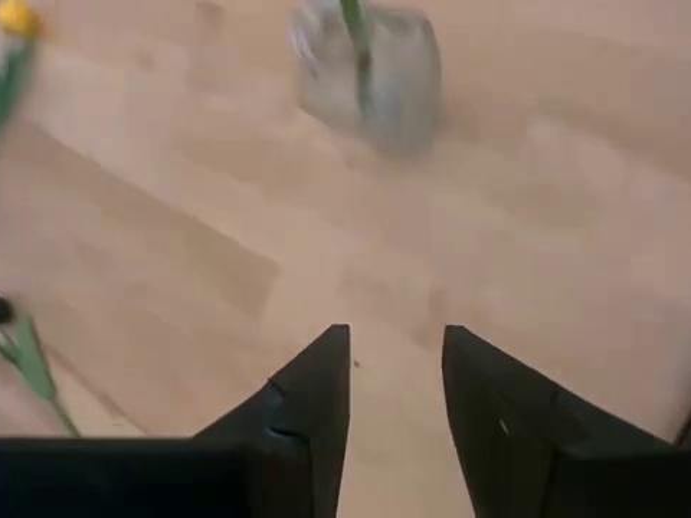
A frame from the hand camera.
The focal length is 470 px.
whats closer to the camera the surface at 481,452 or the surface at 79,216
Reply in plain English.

The surface at 481,452 is the nearer one.

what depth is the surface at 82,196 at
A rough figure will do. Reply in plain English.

483 mm or so.

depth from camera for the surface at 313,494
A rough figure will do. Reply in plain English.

Approximately 62 mm.

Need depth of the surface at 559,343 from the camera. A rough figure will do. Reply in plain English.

Close to 291 mm.

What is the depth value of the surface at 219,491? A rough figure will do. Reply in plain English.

Around 35 mm.

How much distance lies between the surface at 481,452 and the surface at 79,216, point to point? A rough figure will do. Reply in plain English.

Straight line: 504 mm.

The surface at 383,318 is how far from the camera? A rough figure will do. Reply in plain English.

Looks like 340 mm.

